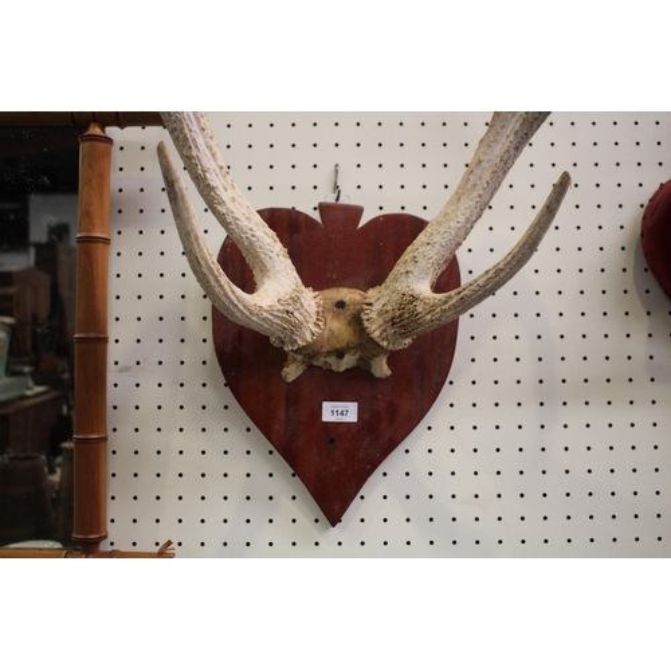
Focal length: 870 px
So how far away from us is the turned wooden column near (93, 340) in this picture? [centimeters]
94.9 cm
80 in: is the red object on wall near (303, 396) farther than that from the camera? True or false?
false
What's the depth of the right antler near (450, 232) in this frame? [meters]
0.839 m
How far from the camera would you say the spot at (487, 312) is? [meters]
0.998 m
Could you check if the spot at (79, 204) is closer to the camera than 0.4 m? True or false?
false
